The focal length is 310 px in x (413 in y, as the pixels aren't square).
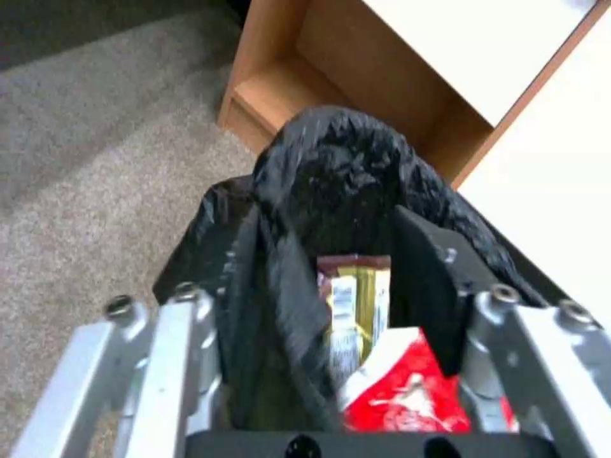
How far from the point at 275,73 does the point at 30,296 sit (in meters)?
0.497

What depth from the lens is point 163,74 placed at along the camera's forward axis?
0.580 meters

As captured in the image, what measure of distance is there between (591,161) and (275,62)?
0.773 metres

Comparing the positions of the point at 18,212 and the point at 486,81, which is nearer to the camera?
the point at 18,212

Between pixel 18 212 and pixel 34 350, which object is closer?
pixel 34 350

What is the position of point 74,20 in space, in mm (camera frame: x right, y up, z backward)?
(-403, 276, -539)

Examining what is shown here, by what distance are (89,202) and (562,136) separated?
3.184 feet

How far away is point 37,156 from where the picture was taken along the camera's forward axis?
38.6 cm

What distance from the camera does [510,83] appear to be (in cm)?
39.7

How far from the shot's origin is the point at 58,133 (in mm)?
415

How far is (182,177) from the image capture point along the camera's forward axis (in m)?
0.476

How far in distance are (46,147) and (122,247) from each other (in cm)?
14.8

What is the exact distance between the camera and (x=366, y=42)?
0.714 metres

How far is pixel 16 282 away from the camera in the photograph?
1.021 ft

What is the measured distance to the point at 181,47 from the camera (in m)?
0.649

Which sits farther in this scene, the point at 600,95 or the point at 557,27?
the point at 600,95

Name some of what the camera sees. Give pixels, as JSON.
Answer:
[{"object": "yellow-silver wrapper", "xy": [356, 305]}, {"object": "red snack packet", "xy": [407, 388]}]

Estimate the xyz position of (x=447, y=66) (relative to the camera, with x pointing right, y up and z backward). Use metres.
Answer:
(0.191, 0.164, -0.413)
